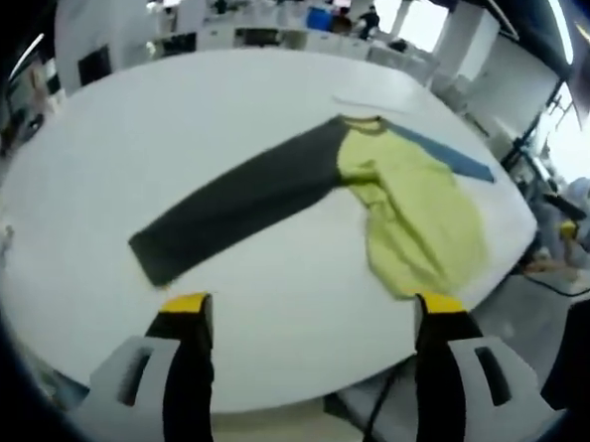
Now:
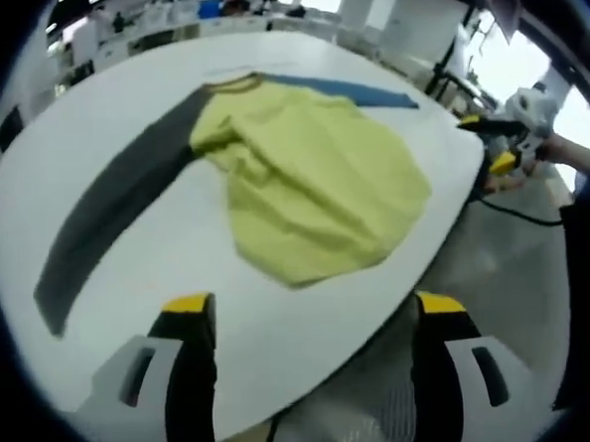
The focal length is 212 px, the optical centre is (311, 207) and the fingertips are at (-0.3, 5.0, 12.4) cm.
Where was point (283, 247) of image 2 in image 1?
[398, 270]
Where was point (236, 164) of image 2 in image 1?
[378, 204]
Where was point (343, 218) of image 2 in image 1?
[434, 262]
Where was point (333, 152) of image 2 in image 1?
[434, 212]
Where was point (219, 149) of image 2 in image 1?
[360, 184]
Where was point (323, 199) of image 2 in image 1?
[426, 246]
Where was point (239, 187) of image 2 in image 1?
[377, 222]
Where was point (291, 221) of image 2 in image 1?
[405, 255]
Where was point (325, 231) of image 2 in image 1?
[423, 268]
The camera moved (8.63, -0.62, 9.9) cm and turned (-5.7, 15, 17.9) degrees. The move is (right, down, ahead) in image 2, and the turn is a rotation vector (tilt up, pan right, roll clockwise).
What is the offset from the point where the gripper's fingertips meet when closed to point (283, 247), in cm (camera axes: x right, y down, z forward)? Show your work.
Same point in image 1: (398, 270)
Lens distortion: too large to triangulate
Estimated depth: about 18.7 cm
Right of the camera = (x - centre x) * depth / focal length = (283 - 311) * 18.7 / 212 = -2.5 cm
Down from the camera = (y - centre y) * depth / focal length = (247 - 207) * 18.7 / 212 = 3.5 cm
From the fingertips = (right, down, depth) - fingertips = (-2.5, 3.5, 18.7) - (-0.3, 5.0, 12.4) = (-2.2, -1.5, 6.3) cm
Would closing now pinch that exact spot? no
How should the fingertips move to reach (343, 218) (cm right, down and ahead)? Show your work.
Same point in image 1: (434, 262)
Lens distortion: too large to triangulate
Estimated depth: about 21.7 cm
Right of the camera = (x - centre x) * depth / focal length = (343 - 311) * 21.7 / 212 = 3.3 cm
Down from the camera = (y - centre y) * depth / focal length = (218 - 207) * 21.7 / 212 = 1.1 cm
From the fingertips = (right, down, depth) - fingertips = (3.3, 1.1, 21.7) - (-0.3, 5.0, 12.4) = (3.6, -3.9, 9.3) cm
Would closing now pinch that exact spot? no
